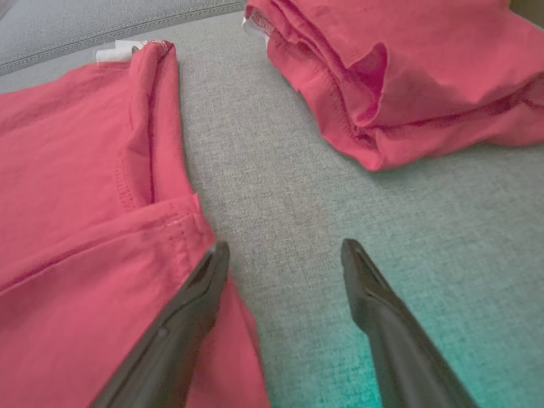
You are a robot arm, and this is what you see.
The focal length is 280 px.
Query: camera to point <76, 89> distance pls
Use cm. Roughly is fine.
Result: 19 cm
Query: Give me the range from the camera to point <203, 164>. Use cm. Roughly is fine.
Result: 14 cm
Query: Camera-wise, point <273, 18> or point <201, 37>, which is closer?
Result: point <273, 18>
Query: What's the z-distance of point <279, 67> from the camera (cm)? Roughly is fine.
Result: 17 cm
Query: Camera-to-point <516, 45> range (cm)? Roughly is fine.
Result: 15 cm
